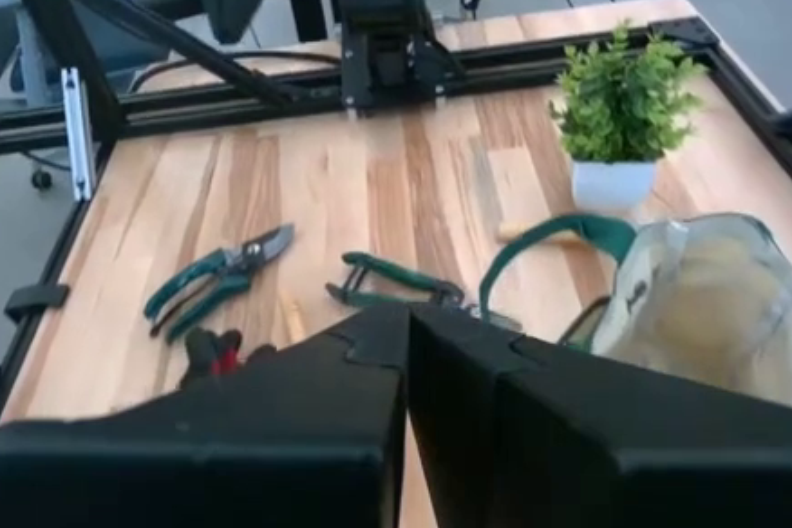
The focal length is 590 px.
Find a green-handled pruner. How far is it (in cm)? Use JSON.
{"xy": [230, 264], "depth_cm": 55.8}
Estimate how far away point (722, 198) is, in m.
0.547
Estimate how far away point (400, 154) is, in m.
0.655
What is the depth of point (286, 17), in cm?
101.0
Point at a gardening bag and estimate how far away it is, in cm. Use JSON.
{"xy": [707, 319], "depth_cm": 39.5}
